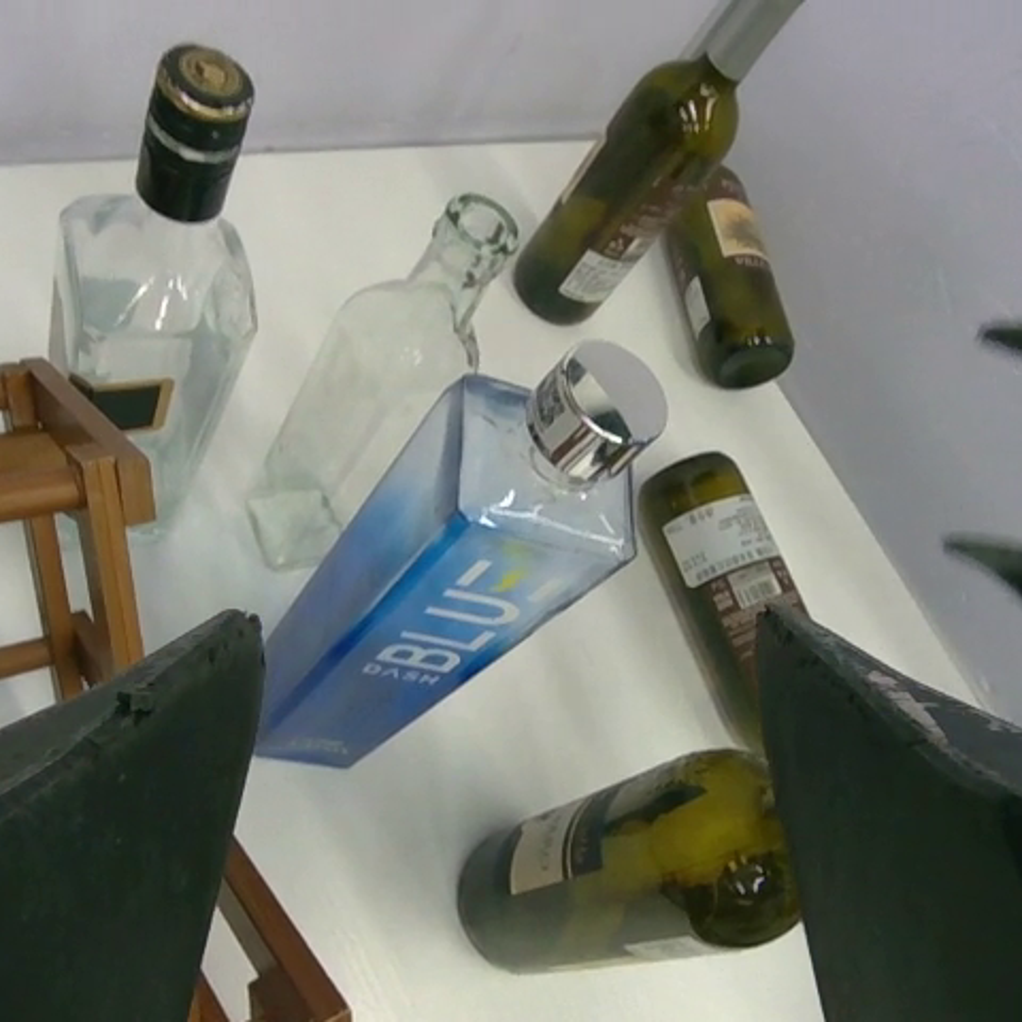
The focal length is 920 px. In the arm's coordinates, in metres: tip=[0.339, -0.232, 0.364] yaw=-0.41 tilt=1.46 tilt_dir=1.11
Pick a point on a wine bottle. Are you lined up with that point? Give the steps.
Wine bottle: at (644, 874)
Spot straight below the gripper: (176, 925)
Offset right in the image ~ 0.151 m
Offset up in the image ~ 0.007 m
Image right, in the arm's axes = (cos(yaw), sin(yaw)) = (cos(-0.41), sin(-0.41)) = (0.917, -0.399)
Image up, in the arm's axes = (-sin(yaw), cos(yaw)) = (0.399, 0.917)
Move = offset right * image right + offset up * image up = 0.151 * (0.917, -0.399) + 0.007 * (0.399, 0.917) = (0.141, -0.054) m
Goal = tip + move = (0.339, -0.232) + (0.141, -0.054) = (0.480, -0.286) m
Length of the move = sqrt(0.141**2 + (-0.054)**2) = 0.151 m
Lined up (within 0.02 m)? 0.151 >= 0.02, so no
